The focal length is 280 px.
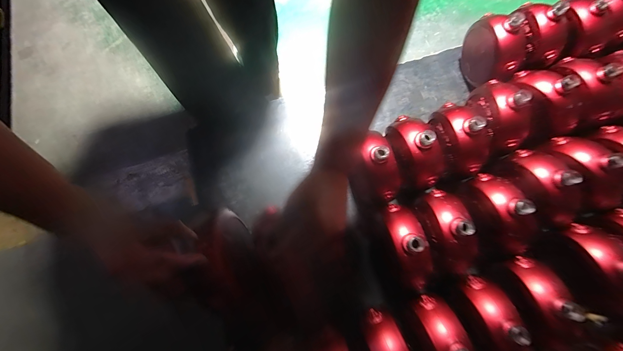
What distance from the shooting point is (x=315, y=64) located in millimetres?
915

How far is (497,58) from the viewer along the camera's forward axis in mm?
543

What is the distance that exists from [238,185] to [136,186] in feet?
1.144

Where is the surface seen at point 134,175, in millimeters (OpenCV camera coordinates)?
(-476, -1, 756)

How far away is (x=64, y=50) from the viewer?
35.08 inches

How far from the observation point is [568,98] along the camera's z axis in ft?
1.551

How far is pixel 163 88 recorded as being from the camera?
0.833m

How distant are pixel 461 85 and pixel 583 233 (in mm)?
374

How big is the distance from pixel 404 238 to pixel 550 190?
24.4cm

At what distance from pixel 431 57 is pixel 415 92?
0.103 metres

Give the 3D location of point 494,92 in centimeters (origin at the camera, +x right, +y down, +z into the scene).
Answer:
(32.9, -15.0, 50.4)

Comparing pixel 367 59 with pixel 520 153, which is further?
pixel 520 153

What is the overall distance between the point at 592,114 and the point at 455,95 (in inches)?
9.26

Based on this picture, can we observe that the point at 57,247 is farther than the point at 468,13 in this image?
No

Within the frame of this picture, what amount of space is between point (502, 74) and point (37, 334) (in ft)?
4.885

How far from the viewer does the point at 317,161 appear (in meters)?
0.339

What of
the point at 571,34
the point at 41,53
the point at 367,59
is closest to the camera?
the point at 367,59

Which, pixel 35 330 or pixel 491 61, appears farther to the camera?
pixel 35 330

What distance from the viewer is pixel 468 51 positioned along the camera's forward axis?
60.8 cm

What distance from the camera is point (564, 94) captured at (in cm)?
47.4

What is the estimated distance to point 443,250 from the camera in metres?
0.439

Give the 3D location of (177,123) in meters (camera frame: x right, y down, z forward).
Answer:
(-0.386, -0.151, 0.811)

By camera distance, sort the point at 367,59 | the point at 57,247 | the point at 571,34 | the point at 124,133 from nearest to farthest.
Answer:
the point at 367,59 < the point at 571,34 < the point at 57,247 < the point at 124,133
